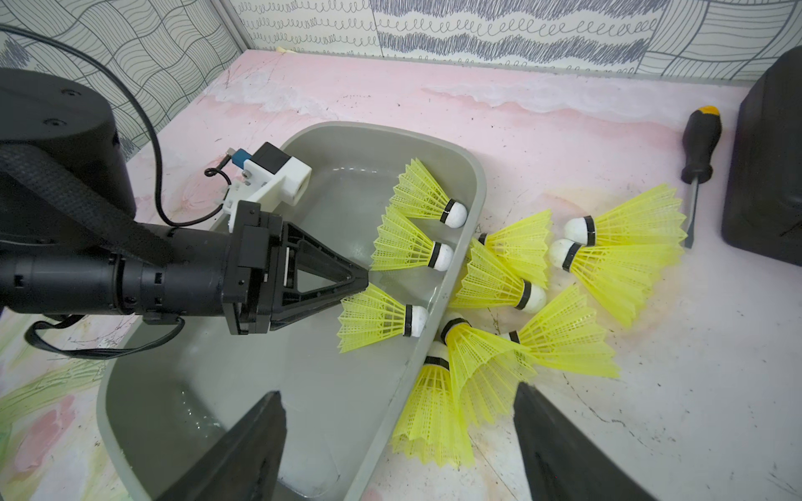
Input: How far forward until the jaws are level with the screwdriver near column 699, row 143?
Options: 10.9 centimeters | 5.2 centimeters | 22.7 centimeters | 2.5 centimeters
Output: 22.7 centimeters
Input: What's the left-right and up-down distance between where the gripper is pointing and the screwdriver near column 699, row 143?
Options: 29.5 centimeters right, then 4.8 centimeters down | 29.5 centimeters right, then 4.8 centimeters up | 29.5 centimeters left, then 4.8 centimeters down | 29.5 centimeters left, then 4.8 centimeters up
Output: 29.5 centimeters right, then 4.8 centimeters up
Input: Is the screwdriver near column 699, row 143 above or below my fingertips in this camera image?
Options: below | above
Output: above
